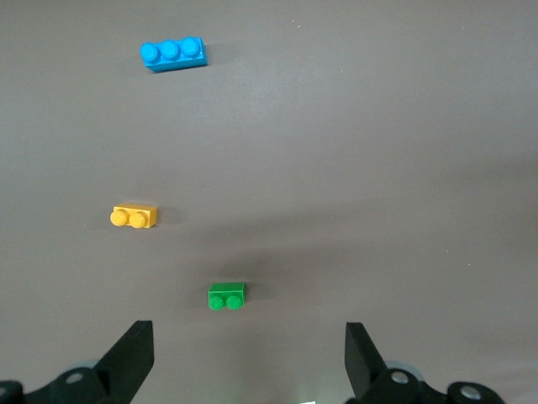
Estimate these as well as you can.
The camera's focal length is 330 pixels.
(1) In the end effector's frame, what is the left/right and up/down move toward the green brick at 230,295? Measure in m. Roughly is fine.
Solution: left by 0.06, down by 0.13
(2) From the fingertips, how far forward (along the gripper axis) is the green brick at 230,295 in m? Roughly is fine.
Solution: 0.41
